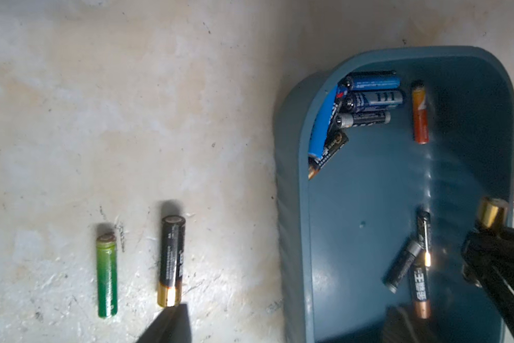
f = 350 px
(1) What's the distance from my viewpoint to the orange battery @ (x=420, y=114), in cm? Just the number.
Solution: 27.0
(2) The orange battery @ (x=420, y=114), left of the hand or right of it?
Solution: right
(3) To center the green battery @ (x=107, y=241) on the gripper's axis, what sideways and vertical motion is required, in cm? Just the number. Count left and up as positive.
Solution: (10.4, -5.2)
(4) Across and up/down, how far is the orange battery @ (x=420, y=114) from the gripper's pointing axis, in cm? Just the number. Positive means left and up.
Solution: (-9.7, -2.7)
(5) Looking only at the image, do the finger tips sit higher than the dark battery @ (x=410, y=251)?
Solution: no
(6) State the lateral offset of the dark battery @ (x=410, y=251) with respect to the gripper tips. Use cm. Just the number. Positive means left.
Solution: -9.5
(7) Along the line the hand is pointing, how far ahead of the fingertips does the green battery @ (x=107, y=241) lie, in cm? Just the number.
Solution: 8.2
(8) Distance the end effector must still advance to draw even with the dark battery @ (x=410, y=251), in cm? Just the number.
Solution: 14.9
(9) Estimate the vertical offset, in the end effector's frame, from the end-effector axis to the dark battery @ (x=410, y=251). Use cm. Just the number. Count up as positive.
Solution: -12.9
